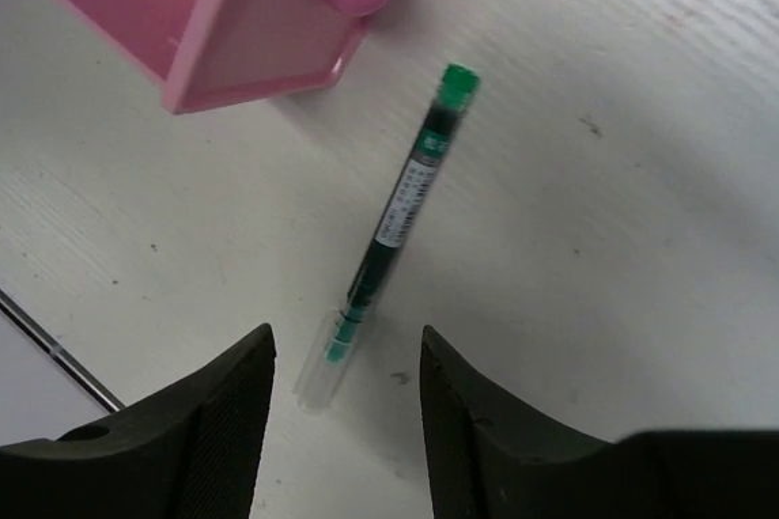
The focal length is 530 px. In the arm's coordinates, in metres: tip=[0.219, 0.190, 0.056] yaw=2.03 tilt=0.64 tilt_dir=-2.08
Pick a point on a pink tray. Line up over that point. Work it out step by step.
Pink tray: at (224, 22)
Going straight down, the gripper lands at: (400, 283)
Error right in the picture ≈ -0.011 m
Error up in the picture ≈ 0.078 m
Picture right, in the arm's axes = (cos(yaw), sin(yaw)) = (cos(2.03), sin(2.03)) = (-0.443, 0.896)
Picture up, in the arm's axes = (-sin(yaw), cos(yaw)) = (-0.896, -0.443)
Move = error right × picture right + error up × picture up = -0.011 × (-0.443, 0.896) + 0.078 × (-0.896, -0.443) = (-0.065, -0.044) m
New position = tip + move = (0.219, 0.190) + (-0.065, -0.044) = (0.154, 0.146) m
Length of the move = √((-0.065)² + (-0.044)²) = 0.078 m
Already lined up (within 0.02 m)? 0.078 ≥ 0.02, so no
